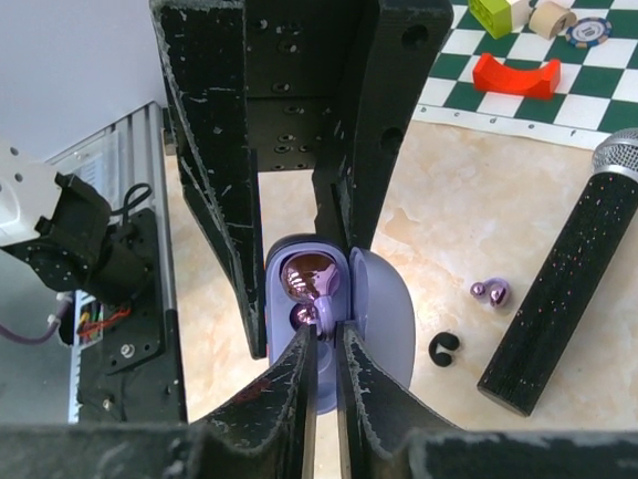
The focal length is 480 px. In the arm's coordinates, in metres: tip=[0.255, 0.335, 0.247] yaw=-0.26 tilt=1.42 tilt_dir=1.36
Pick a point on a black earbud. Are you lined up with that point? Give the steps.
Black earbud: at (446, 340)
Where the gripper would land if it went straight down: (442, 458)
Error right in the picture ≈ 0.014 m
Error up in the picture ≈ 0.083 m
Picture right, in the arm's axes = (cos(yaw), sin(yaw)) = (cos(-0.26), sin(-0.26)) = (0.966, -0.257)
Picture up, in the arm's axes = (-sin(yaw), cos(yaw)) = (0.257, 0.966)
Move = error right × picture right + error up × picture up = 0.014 × (0.966, -0.257) + 0.083 × (0.257, 0.966) = (0.035, 0.077) m
Target = tip + move = (0.255, 0.335) + (0.035, 0.077) = (0.290, 0.412) m
Distance to move = √(0.035² + 0.077²) = 0.085 m
Lined up (within 0.02 m)? 0.085 ≥ 0.02, so no
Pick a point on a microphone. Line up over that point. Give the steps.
Microphone: at (631, 155)
Where the gripper would land if it went straight down: (442, 458)
Error right in the picture ≈ 0.166 m
Error up in the picture ≈ 0.184 m
Picture right, in the arm's axes = (cos(yaw), sin(yaw)) = (cos(-0.26), sin(-0.26)) = (0.966, -0.257)
Picture up, in the arm's axes = (-sin(yaw), cos(yaw)) = (0.257, 0.966)
Move = error right × picture right + error up × picture up = 0.166 × (0.966, -0.257) + 0.184 × (0.257, 0.966) = (0.208, 0.135) m
Target = tip + move = (0.255, 0.335) + (0.208, 0.135) = (0.463, 0.470) m
Distance to move = √(0.208² + 0.135²) = 0.248 m
Lined up to begin with (within 0.02 m)? 0.248 ≥ 0.02, so no
